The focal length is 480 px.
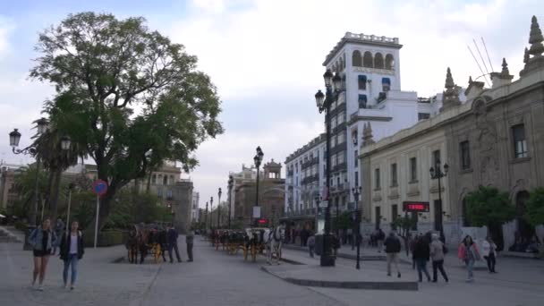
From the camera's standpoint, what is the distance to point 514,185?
105 feet

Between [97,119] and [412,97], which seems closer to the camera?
[97,119]

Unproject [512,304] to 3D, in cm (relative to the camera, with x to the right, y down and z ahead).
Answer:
(522, 330, 1041)

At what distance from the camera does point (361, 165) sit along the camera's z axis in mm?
57094

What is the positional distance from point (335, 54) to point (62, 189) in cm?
4384

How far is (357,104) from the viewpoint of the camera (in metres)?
67.4

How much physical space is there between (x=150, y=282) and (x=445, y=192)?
32494 mm

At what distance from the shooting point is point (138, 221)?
2179 inches

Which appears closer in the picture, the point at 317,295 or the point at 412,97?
the point at 317,295

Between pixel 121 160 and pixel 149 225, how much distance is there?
8228mm

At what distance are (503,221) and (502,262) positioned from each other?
16.4 ft

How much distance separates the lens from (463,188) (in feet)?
124

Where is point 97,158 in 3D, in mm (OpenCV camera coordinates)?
(-11241, 376, 30922)

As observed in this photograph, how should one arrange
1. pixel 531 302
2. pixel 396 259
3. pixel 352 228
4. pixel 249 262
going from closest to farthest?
1. pixel 531 302
2. pixel 396 259
3. pixel 249 262
4. pixel 352 228

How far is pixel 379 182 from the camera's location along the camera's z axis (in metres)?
52.7

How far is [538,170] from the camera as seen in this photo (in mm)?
30000

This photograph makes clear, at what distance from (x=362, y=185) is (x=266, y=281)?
4364 centimetres

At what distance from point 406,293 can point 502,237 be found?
24.2m

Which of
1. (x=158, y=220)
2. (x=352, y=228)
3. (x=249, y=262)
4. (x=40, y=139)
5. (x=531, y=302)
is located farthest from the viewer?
(x=158, y=220)

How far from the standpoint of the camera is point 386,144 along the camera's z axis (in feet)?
165

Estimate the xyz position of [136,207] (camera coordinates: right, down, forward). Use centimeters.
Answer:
(-1538, 614, 5431)

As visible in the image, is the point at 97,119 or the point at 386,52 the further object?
the point at 386,52

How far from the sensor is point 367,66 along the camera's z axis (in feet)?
231
